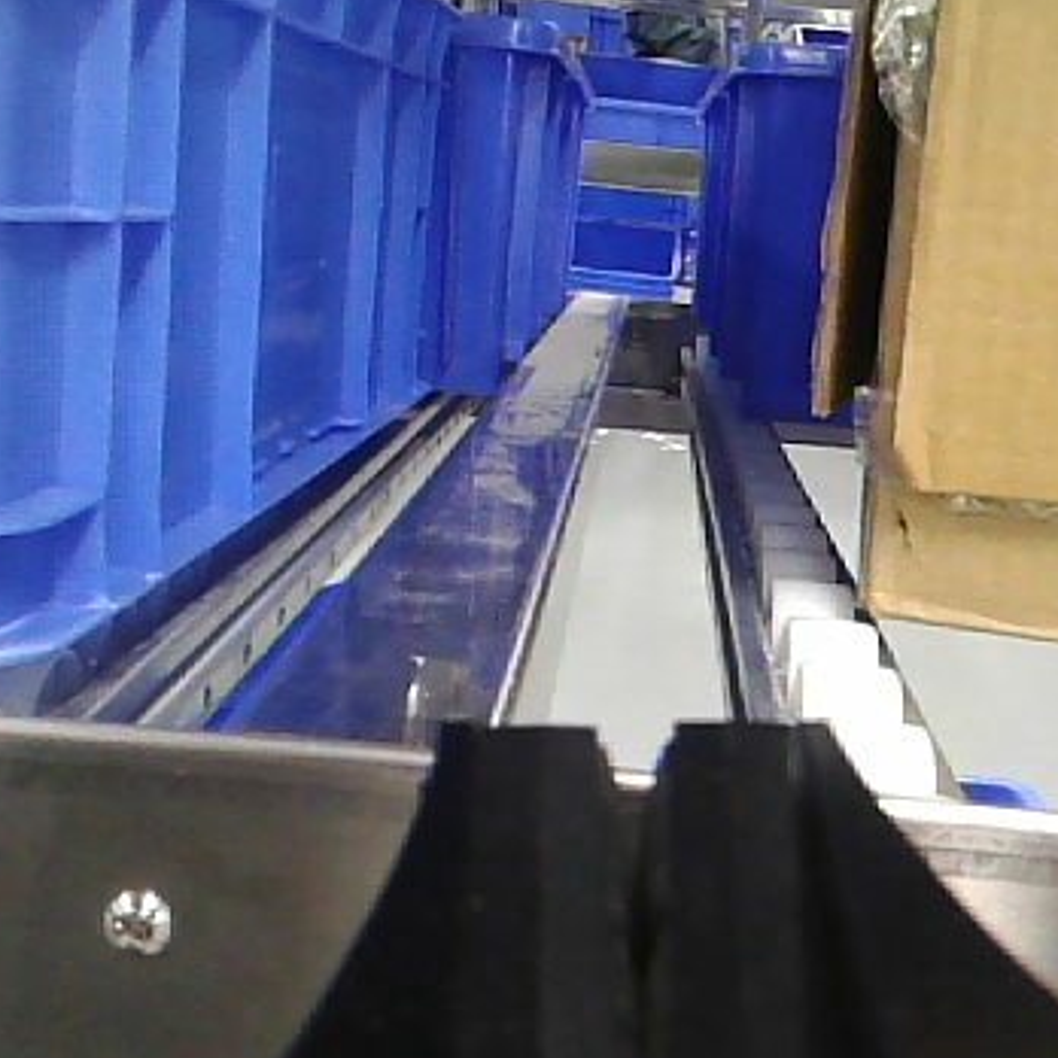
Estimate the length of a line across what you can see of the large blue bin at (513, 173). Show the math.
Actual size: about 15.6 cm
Edges: (505, 359), (520, 22)
Size in the image = sqrt((520 - 505)^2 + (359 - 22)^2) = 337 px
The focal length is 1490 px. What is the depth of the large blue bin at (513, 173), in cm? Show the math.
Depth = focal length * actual size / size in the image = 1490 * 15.6 / 337 = 69.0 cm
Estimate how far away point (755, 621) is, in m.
0.40
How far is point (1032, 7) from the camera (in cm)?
34.4
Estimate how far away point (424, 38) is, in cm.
55.9
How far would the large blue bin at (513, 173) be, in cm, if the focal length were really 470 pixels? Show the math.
Depth = focal length * actual size / size in the image = 470 * 15.6 / 337 = 21.8 cm
